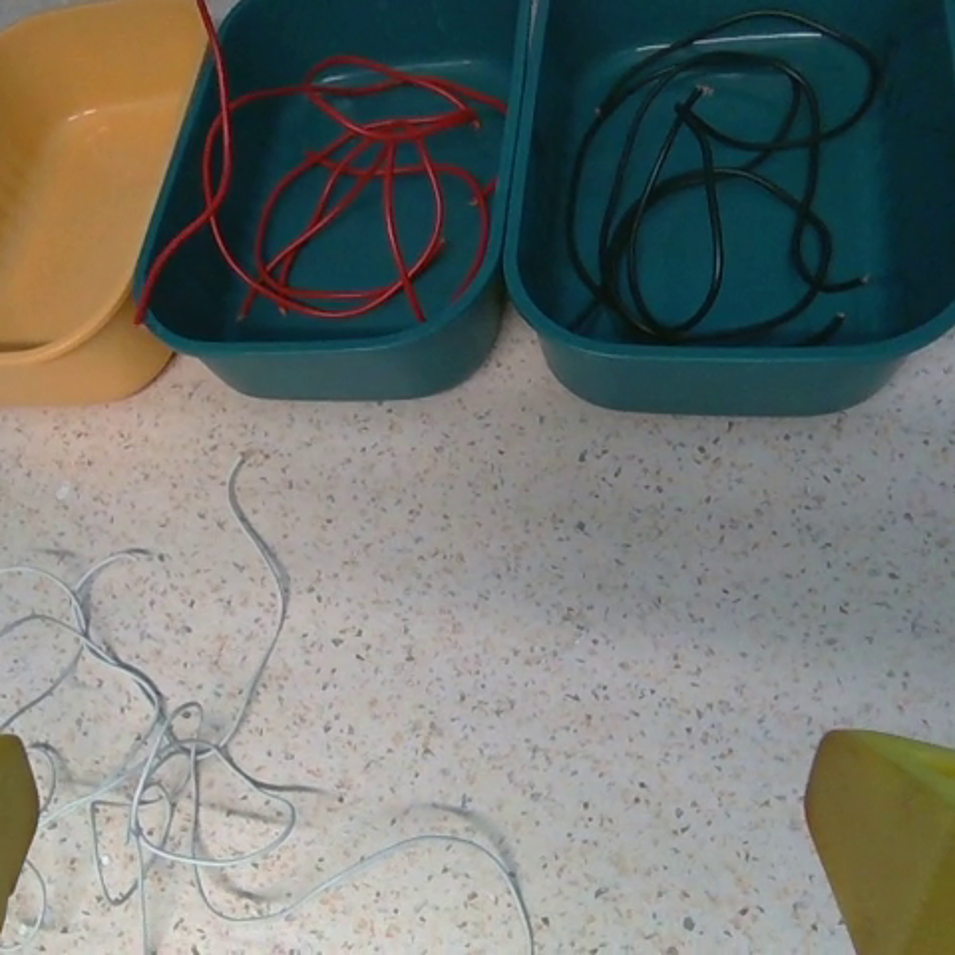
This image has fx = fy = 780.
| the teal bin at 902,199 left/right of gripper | Right |
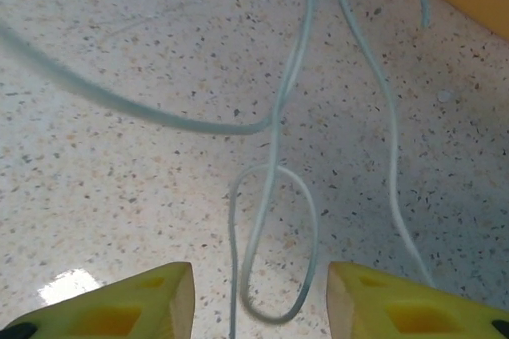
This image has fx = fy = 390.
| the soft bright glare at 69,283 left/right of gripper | Left |
